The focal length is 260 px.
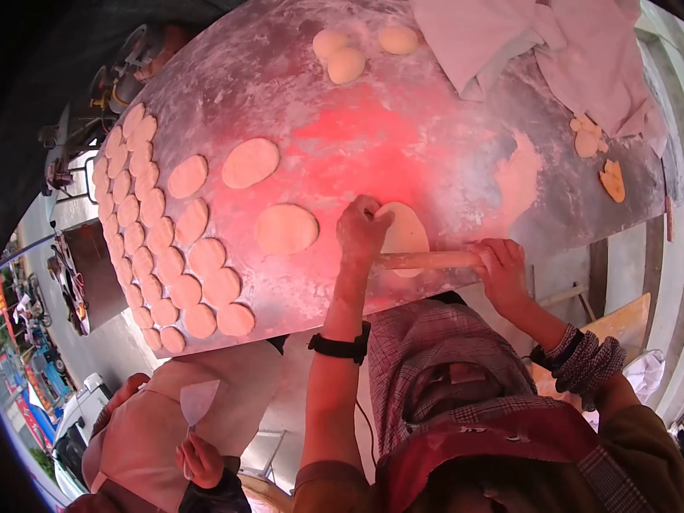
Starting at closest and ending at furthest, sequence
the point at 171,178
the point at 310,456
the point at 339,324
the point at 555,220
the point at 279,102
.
the point at 310,456
the point at 339,324
the point at 555,220
the point at 279,102
the point at 171,178

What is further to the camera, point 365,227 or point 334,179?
point 334,179

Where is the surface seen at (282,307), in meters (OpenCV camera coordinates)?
(-0.123, 0.102, 0.523)

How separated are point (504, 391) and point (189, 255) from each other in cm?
72.4

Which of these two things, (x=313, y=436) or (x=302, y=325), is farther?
(x=302, y=325)

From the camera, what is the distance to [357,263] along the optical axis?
338 mm

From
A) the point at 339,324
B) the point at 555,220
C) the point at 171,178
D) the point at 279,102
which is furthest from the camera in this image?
the point at 171,178

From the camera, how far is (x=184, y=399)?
1.515 feet

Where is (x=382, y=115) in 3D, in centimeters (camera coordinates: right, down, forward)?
(6.3, -24.6, 40.4)

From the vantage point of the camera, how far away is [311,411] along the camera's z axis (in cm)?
28.7

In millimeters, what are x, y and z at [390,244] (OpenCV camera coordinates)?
(80, -20, 436)

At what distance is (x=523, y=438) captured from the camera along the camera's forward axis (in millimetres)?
152

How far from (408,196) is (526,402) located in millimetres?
358

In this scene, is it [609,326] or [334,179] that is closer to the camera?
[334,179]

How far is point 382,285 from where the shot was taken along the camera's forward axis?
478 millimetres

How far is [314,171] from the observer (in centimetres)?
45.3

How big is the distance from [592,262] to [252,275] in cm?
162.7

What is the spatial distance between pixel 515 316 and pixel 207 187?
62.8 centimetres

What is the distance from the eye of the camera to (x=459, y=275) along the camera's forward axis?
16.83 inches

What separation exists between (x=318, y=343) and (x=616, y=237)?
1322mm

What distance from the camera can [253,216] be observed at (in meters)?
0.492

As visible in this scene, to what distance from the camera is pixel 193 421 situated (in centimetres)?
41.8

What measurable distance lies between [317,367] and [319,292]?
206mm
